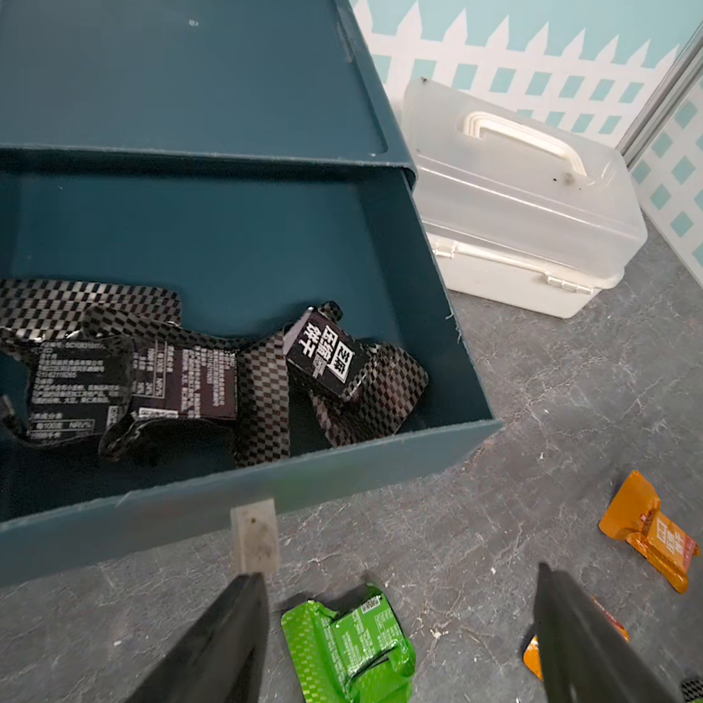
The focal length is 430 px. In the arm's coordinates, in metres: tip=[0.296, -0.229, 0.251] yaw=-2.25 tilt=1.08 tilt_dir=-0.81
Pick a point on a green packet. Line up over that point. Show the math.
Green packet: pixel (352, 653)
Spot straight below the gripper: (309, 649)
Offset right in the image ≈ 0.028 m
Offset up in the image ≈ -0.002 m
Image right, in the arm's axes = (cos(yaw), sin(yaw)) = (cos(-2.25), sin(-2.25)) = (-0.628, -0.778)
Image up, in the arm's axes = (-sin(yaw), cos(yaw)) = (0.778, -0.628)
Move = offset right × image right + offset up × image up = 0.028 × (-0.628, -0.778) + (-0.002) × (0.778, -0.628) = (-0.019, -0.021) m
New position = tip + move = (0.296, -0.229) + (-0.019, -0.021) = (0.277, -0.250) m
Length of the move = √((-0.019)² + (-0.021)²) = 0.028 m
Lined up before the move (within 0.02 m)? 0.028 ≥ 0.02, so no
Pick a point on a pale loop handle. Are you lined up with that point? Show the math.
Pale loop handle: pixel (480, 121)
Spot straight below the gripper: (309, 649)
Offset right in the image ≈ 0.111 m
Offset up in the image ≈ 0.406 m
Image right, in the arm's axes = (cos(yaw), sin(yaw)) = (cos(-2.25), sin(-2.25)) = (-0.628, -0.778)
Image up, in the arm's axes = (-sin(yaw), cos(yaw)) = (0.778, -0.628)
Move = offset right × image right + offset up × image up = 0.111 × (-0.628, -0.778) + 0.406 × (0.778, -0.628) = (0.246, -0.341) m
New position = tip + move = (0.296, -0.229) + (0.246, -0.341) = (0.542, -0.570) m
Length of the move = √(0.246² + (-0.341)²) = 0.420 m
Lined up (within 0.02 m)? 0.420 ≥ 0.02, so no
